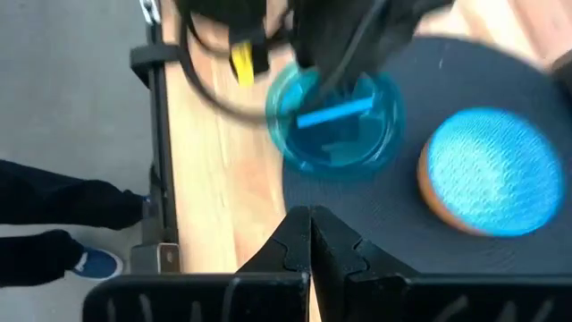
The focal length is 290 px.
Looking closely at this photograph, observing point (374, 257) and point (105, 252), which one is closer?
point (374, 257)

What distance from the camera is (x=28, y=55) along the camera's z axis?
1357 mm

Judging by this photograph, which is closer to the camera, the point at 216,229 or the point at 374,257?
the point at 374,257

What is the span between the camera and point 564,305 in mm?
36

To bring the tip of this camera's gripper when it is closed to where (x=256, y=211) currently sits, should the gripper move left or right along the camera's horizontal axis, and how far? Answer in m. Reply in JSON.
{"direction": "left", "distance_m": 0.040}

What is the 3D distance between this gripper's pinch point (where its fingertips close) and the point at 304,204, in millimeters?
204

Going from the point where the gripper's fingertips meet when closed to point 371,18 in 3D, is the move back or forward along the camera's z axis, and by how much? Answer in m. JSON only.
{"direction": "forward", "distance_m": 0.061}

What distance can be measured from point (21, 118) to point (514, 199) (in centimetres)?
169.6

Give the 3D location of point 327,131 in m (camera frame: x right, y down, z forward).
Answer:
(0.051, -0.036, 0.333)

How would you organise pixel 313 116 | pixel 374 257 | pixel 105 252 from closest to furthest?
pixel 374 257 → pixel 313 116 → pixel 105 252

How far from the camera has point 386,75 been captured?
0.359 m

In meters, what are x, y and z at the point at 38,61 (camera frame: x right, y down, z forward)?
(-1.152, -0.479, 1.347)

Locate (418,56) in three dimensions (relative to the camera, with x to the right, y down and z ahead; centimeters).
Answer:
(17.4, -13.7, 36.9)

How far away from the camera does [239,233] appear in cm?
30.5

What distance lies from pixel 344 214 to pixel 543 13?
1.297 ft

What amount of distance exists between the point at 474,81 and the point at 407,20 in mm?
235

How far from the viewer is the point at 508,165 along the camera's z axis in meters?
0.260

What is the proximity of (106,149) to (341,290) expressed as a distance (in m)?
1.372

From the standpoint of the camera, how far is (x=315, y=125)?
33.6 centimetres

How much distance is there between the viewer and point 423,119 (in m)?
0.343

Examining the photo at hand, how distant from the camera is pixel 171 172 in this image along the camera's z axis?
326 mm

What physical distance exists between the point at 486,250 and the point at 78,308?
1.280 meters

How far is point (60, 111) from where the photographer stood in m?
1.264

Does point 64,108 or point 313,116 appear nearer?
point 313,116

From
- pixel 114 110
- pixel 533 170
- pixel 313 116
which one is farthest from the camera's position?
pixel 114 110

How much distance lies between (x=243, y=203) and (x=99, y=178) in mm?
1109

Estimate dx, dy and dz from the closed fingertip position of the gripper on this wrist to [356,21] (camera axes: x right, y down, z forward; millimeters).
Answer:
(33, -104, 64)
